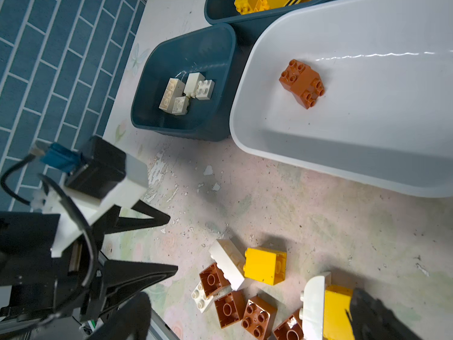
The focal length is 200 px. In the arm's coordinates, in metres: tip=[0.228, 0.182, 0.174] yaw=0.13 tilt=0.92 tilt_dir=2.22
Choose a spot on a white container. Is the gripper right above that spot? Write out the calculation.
White container: at (418, 124)
Spot straight below the gripper: (319, 273)
Gap right in the image ≈ 0.105 m
Gap up in the image ≈ 0.134 m
Image right, in the arm's axes = (cos(yaw), sin(yaw)) = (cos(0.13), sin(0.13)) = (0.992, 0.130)
Image up, in the arm's axes = (-sin(yaw), cos(yaw)) = (-0.130, 0.992)
Move = gap right · image right + gap up · image up = 0.105 · (0.992, 0.130) + 0.134 · (-0.130, 0.992) = (0.087, 0.147) m
Goal = tip + move = (0.228, 0.182) + (0.087, 0.147) = (0.315, 0.329) m
Length of the move = √(0.087² + 0.147²) = 0.171 m
Lined up (within 0.02 m)? 0.171 ≥ 0.02, so no
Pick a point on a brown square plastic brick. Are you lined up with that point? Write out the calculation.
Brown square plastic brick: at (260, 312)
Spot straight below the gripper: (319, 273)
Gap right in the image ≈ -0.073 m
Gap up in the image ≈ -0.043 m
Image right, in the arm's axes = (cos(yaw), sin(yaw)) = (cos(0.13), sin(0.13)) = (0.992, 0.130)
Image up, in the arm's axes = (-sin(yaw), cos(yaw)) = (-0.130, 0.992)
Move = gap right · image right + gap up · image up = -0.073 · (0.992, 0.130) + (-0.043) · (-0.130, 0.992) = (-0.067, -0.052) m
Goal = tip + move = (0.228, 0.182) + (-0.067, -0.052) = (0.161, 0.130) m
Length of the move = √((-0.067)² + (-0.052)²) = 0.085 m
Lined up (within 0.02 m)? 0.085 ≥ 0.02, so no
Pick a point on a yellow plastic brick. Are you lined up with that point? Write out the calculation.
Yellow plastic brick: at (264, 268)
Spot straight below the gripper: (319, 273)
Gap right in the image ≈ -0.059 m
Gap up in the image ≈ 0.003 m
Image right, in the arm's axes = (cos(yaw), sin(yaw)) = (cos(0.13), sin(0.13)) = (0.992, 0.130)
Image up, in the arm's axes = (-sin(yaw), cos(yaw)) = (-0.130, 0.992)
Move = gap right · image right + gap up · image up = -0.059 · (0.992, 0.130) + 0.003 · (-0.130, 0.992) = (-0.059, -0.005) m
Goal = tip + move = (0.228, 0.182) + (-0.059, -0.005) = (0.169, 0.177) m
Length of the move = √((-0.059)² + (-0.005)²) = 0.059 m
Lined up (within 0.02 m)? 0.059 ≥ 0.02, so no
